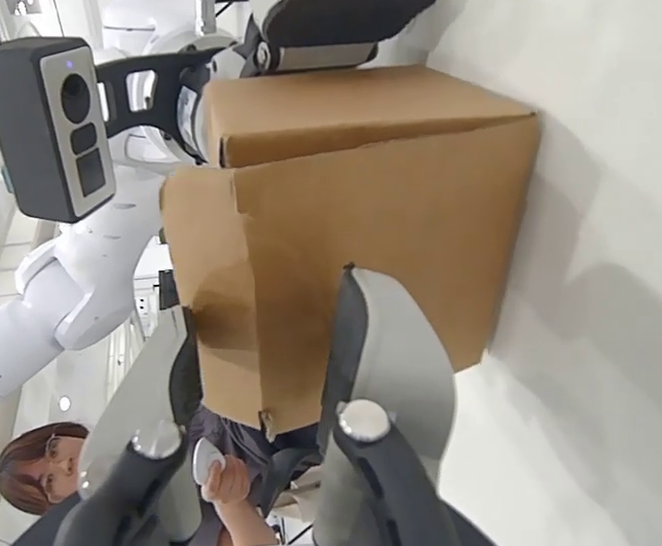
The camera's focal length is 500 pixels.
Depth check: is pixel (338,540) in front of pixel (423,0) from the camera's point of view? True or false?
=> True.
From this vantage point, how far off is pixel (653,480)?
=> ~4.2 inches.
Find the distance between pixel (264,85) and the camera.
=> ~6.1 inches.
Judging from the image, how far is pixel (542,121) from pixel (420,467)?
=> ~3.8 inches.
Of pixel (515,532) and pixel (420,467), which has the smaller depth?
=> Pixel (420,467).
